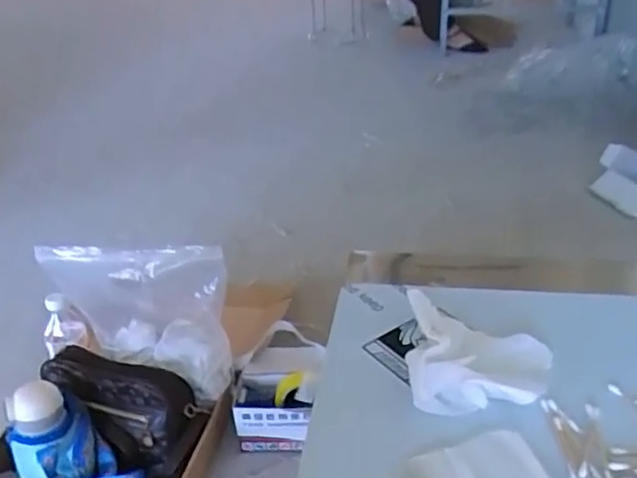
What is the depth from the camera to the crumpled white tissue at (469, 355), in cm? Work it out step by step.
Edges: (406, 297), (552, 357)
Actual size across the view ~ 13.0 cm
Apparent size = sqrt((552 - 406)**2 + (357 - 297)**2) = 158 px
Focal length ~ 620 px
Distance = focal length * actual size / apparent size = 620 * 13.0 / 158 = 51.0 cm
